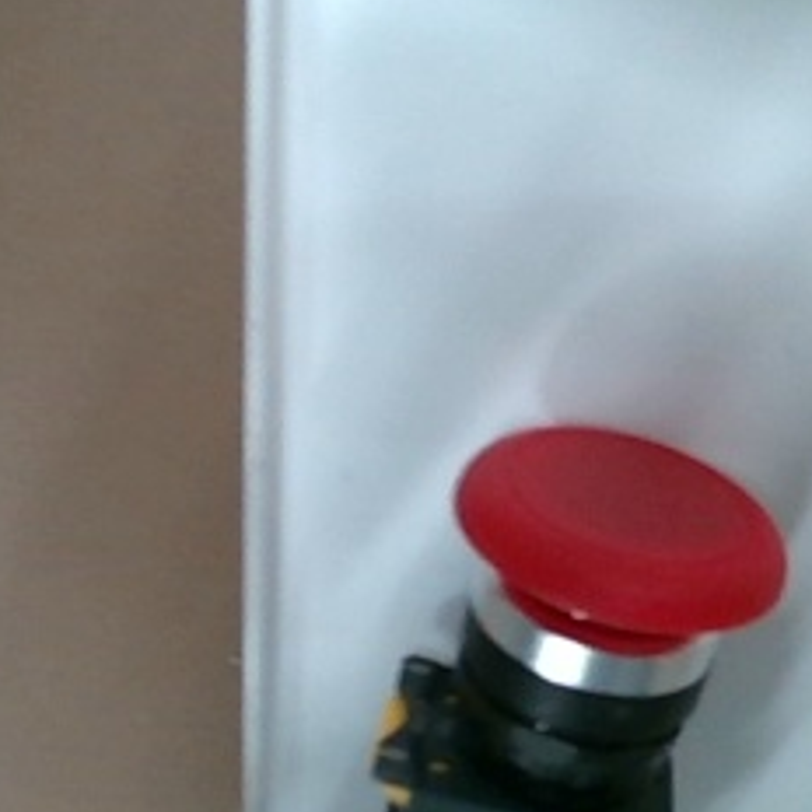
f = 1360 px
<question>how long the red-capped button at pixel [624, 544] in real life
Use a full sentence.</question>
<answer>Measured along its longest side, the red-capped button at pixel [624, 544] is about 3.8cm.</answer>
